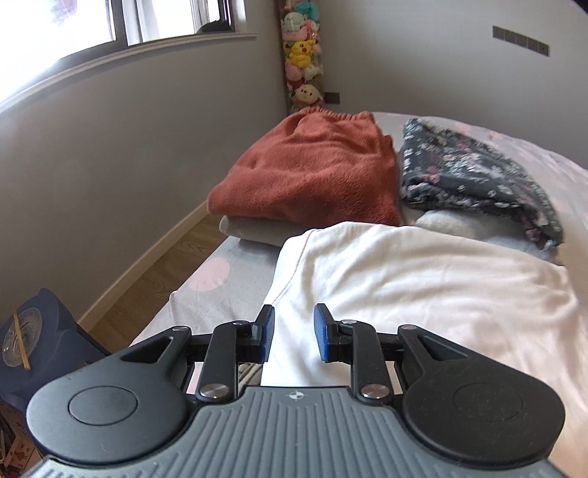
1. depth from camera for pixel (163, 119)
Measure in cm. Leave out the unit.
101.9
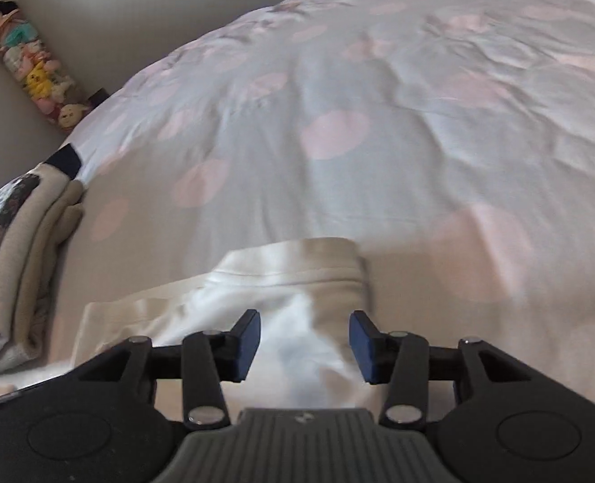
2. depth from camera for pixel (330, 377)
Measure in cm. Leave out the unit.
15.7
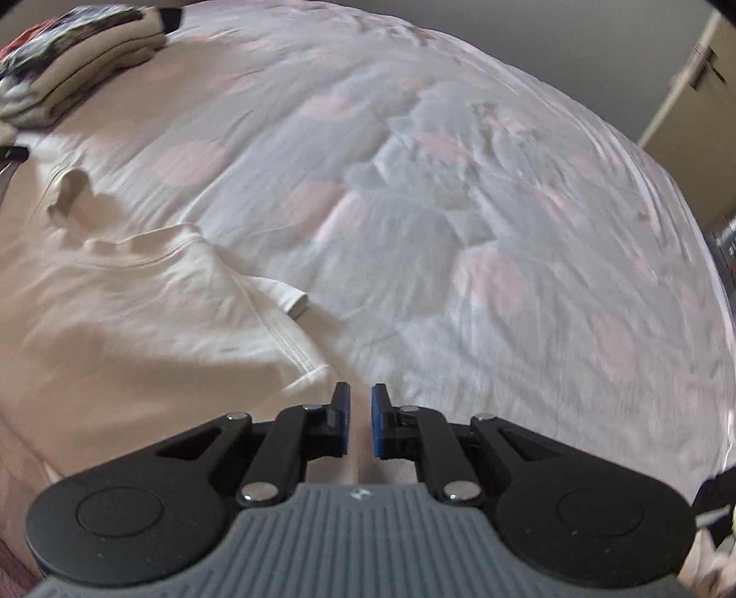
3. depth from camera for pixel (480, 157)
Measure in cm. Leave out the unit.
36.9
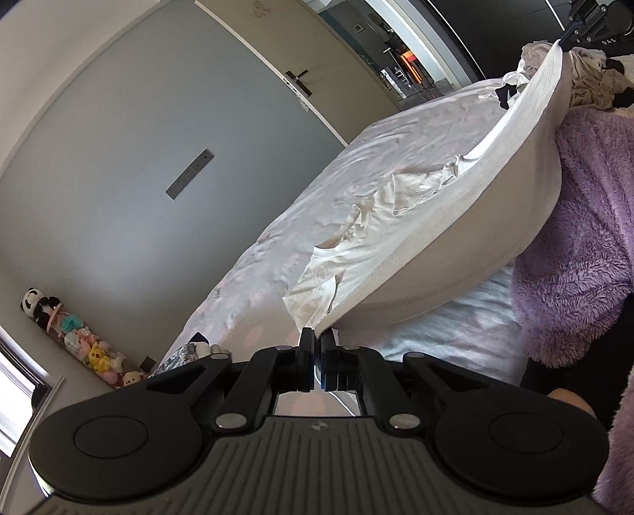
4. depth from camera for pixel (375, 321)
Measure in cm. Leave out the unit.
16.2
